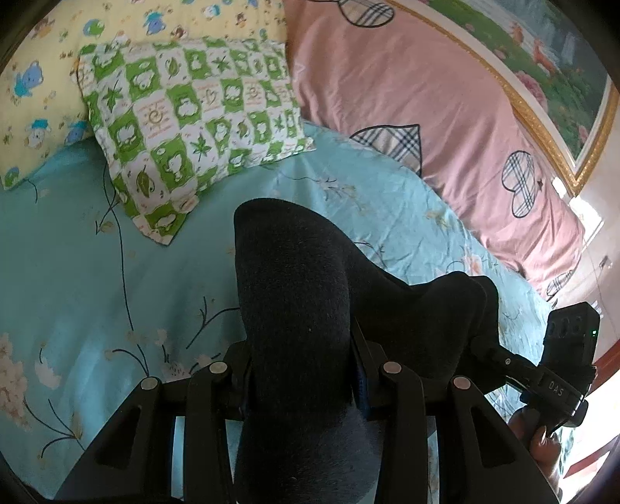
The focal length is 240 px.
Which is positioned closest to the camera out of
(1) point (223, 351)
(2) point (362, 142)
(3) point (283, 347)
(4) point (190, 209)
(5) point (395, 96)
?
(3) point (283, 347)

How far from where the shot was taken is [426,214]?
44.2cm

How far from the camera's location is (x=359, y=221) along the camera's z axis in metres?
0.337

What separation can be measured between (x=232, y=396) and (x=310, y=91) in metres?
0.504

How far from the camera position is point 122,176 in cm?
16.4

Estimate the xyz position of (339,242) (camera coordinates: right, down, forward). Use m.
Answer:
(0.021, -0.011, 0.140)

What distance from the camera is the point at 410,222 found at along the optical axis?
40.5 cm

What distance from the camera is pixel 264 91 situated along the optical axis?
0.261m

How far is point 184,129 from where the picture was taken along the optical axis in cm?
18.4

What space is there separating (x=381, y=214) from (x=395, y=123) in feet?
0.703

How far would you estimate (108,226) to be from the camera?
0.165 meters

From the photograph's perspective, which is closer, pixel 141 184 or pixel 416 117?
pixel 141 184

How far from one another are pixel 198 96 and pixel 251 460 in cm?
29.1

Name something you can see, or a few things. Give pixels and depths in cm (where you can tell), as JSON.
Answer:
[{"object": "dark pants", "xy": [295, 295], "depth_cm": 10.2}, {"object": "blue floral bedsheet", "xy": [78, 271]}]

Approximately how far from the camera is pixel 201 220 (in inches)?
8.74

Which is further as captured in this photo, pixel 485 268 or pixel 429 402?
pixel 485 268

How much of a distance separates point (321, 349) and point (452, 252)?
0.444 metres

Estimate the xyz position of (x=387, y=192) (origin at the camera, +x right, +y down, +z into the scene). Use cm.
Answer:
(15.4, -12.9, 41.4)
